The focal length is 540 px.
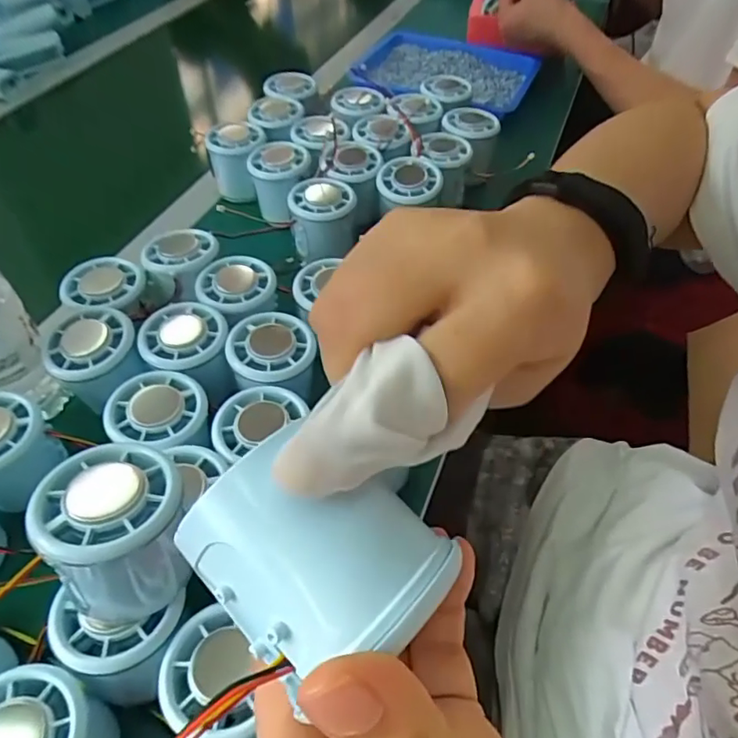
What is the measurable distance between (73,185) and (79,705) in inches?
39.77

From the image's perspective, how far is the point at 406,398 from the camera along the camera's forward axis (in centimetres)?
13.2

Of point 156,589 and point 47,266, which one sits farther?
point 47,266

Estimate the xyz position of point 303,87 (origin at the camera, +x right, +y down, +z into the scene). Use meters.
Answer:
(-0.072, -0.309, 0.591)

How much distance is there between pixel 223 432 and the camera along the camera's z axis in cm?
31.4

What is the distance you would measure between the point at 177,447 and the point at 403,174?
307 millimetres

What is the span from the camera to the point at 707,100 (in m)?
0.325

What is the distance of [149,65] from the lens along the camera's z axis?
3.413ft

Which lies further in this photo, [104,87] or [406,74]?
[104,87]

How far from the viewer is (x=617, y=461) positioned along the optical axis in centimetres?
48.1

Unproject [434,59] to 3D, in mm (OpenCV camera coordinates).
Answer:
(92, -437, 760)

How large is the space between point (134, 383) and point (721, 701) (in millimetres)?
345

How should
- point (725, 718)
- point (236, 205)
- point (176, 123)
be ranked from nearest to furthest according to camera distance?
point (725, 718) < point (236, 205) < point (176, 123)

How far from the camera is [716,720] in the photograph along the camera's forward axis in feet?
0.791

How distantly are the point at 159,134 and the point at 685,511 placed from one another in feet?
3.794

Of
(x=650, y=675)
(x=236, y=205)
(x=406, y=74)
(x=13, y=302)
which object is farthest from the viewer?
(x=406, y=74)

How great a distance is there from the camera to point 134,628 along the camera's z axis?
0.786ft

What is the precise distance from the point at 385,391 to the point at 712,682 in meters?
0.245

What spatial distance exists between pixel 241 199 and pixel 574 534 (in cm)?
44.1

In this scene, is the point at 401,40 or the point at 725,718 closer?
the point at 725,718

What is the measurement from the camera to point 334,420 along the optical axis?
4.95 inches

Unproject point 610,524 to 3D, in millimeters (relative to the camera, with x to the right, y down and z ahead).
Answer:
(185, 119, 412)

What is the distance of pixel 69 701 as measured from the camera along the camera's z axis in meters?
0.227
